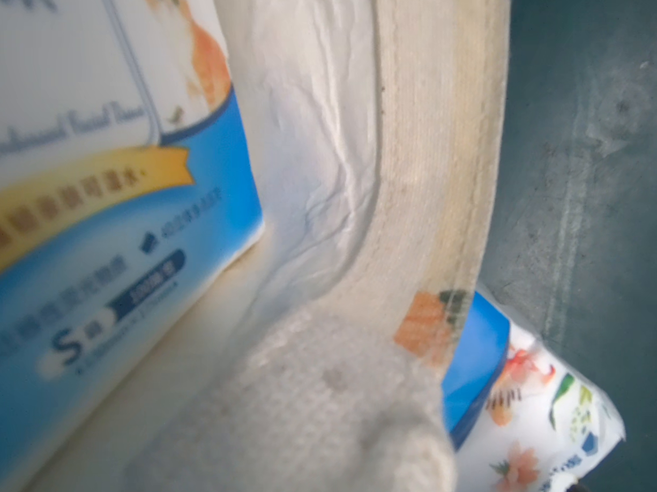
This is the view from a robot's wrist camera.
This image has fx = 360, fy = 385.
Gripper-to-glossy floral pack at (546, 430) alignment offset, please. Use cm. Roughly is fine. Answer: right: 5 cm; up: 1 cm
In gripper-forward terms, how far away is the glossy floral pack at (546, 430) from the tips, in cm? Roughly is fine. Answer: ~1 cm
